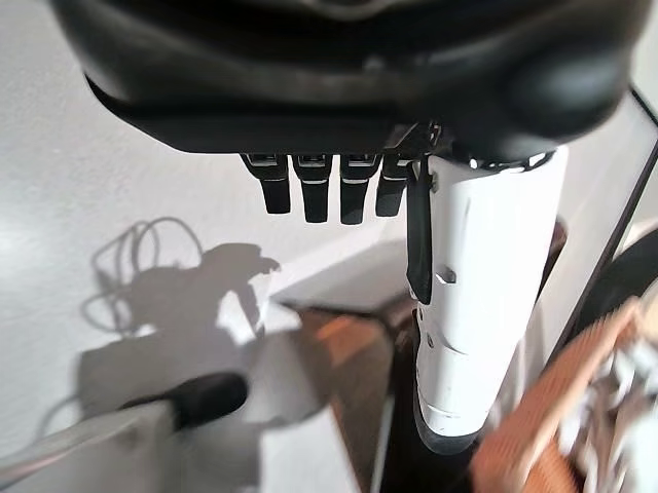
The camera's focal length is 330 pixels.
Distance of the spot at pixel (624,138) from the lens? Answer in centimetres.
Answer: 121.6 cm
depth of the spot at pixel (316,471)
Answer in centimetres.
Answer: 53.2 cm
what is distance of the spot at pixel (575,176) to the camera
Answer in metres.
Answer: 1.031 m
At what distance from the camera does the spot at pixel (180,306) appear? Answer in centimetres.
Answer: 52.8 cm
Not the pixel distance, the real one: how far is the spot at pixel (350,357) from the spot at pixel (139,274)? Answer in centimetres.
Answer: 37.7 cm
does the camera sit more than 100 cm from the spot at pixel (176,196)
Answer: no
